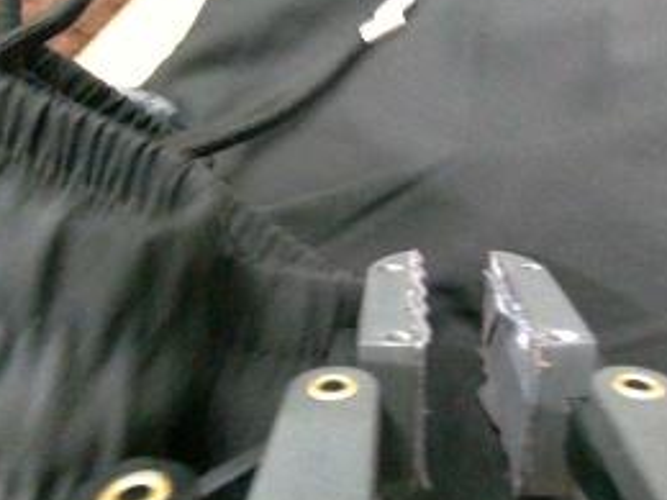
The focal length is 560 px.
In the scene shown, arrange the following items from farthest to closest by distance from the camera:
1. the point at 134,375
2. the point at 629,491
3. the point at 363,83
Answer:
the point at 363,83, the point at 134,375, the point at 629,491

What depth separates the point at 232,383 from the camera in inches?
4.63

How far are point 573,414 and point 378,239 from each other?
3.92 inches

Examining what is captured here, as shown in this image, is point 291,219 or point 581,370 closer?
point 581,370

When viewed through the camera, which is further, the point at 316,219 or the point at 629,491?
the point at 316,219

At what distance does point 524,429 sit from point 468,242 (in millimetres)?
71

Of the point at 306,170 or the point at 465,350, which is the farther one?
the point at 306,170

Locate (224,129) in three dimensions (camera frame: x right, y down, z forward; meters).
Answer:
(-0.038, -0.043, 0.208)

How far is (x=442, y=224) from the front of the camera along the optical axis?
151mm

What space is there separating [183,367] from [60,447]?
0.022 metres

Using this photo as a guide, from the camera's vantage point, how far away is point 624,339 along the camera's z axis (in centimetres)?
9.7

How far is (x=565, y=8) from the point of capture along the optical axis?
16.8 cm

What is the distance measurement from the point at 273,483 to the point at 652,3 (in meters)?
0.171

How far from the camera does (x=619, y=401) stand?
0.203ft

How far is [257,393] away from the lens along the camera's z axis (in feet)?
0.388

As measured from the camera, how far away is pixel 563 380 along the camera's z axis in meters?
0.071

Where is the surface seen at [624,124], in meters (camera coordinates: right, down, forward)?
(0.071, -0.031, 0.129)

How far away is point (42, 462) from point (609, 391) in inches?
3.32

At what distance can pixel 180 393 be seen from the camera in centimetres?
10.1

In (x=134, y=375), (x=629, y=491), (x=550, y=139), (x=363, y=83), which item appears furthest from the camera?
(x=363, y=83)

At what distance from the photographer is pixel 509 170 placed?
14.3cm

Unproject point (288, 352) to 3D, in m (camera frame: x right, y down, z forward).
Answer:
(-0.009, 0.022, 0.124)
